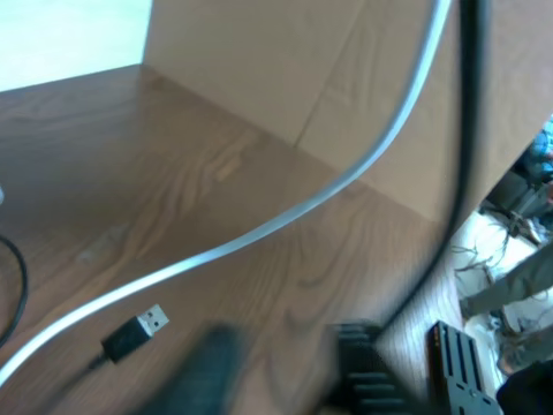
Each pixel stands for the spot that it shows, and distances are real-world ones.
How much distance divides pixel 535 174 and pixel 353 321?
11.043 feet

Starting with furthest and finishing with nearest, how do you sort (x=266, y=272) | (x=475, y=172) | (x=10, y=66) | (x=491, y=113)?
(x=475, y=172) > (x=491, y=113) > (x=10, y=66) > (x=266, y=272)

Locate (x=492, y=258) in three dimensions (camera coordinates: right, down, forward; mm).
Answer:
(1652, 392, 2802)

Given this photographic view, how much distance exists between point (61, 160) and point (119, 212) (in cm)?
12.0

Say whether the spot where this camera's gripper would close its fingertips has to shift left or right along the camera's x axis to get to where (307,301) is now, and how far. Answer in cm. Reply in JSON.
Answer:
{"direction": "right", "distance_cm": 3.9}

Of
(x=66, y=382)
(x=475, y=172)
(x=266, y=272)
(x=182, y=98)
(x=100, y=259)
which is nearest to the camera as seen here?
(x=66, y=382)

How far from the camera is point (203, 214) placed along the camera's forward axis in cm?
54.0

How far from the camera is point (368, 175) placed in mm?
838

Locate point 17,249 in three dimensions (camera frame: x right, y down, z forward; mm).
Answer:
(-261, 43, 383)

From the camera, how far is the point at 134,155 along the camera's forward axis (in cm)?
58.7

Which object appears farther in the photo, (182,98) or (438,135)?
(182,98)

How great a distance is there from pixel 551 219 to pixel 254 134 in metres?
3.256

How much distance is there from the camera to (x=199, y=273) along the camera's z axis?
17.81 inches

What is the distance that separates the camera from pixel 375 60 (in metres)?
0.726

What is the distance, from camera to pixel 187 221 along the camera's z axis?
515mm

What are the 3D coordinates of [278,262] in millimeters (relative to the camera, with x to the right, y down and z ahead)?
(3, 76, 524)

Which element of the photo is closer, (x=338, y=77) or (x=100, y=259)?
(x=100, y=259)

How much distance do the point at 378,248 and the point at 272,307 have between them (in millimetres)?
276

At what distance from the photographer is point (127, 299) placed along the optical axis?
1.272 ft

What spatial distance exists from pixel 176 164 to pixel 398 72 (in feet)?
1.497

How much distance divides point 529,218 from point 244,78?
3.289m

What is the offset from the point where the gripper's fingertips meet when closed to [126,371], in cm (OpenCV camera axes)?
(-13.4, 11.1, 23.6)

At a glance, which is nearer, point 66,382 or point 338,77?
point 66,382

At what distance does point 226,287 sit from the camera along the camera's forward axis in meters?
0.452

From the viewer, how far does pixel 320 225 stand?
643 millimetres

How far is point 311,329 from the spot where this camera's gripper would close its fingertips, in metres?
0.378

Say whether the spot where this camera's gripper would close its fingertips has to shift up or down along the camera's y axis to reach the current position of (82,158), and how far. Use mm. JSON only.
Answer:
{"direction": "up", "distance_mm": 103}
